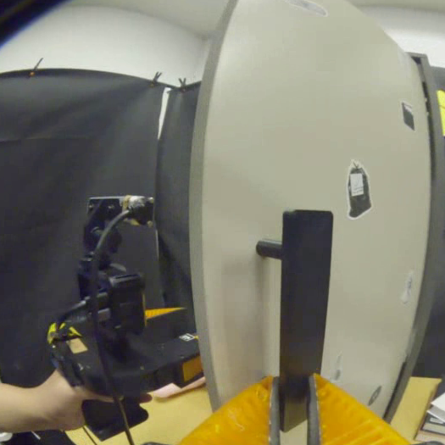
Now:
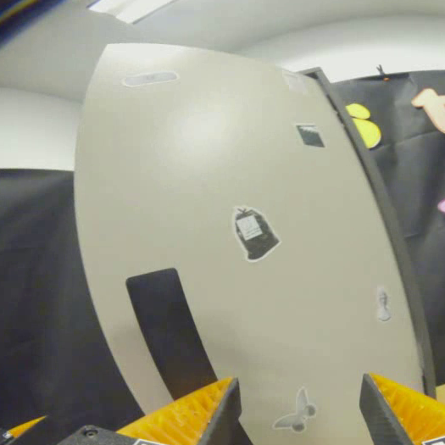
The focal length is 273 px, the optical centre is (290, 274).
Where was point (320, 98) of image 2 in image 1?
[418, 82]
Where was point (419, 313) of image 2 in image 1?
[423, 306]
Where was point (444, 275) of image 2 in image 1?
out of view
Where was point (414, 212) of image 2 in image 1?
out of view
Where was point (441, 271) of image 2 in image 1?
out of view
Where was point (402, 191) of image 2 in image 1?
out of view
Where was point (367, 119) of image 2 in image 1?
out of view
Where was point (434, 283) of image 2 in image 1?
out of view
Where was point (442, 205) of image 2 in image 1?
out of view
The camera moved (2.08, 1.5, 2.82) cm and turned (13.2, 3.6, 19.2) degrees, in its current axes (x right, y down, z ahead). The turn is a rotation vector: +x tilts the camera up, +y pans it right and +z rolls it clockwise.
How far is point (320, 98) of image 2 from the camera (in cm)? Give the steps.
Match in image 1: (418, 82)
Lens distortion: too large to triangulate
Depth ≈ 36.2 cm
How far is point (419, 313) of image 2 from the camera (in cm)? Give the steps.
Match in image 1: (423, 306)
Lens distortion: too large to triangulate
Depth ≈ 37.8 cm
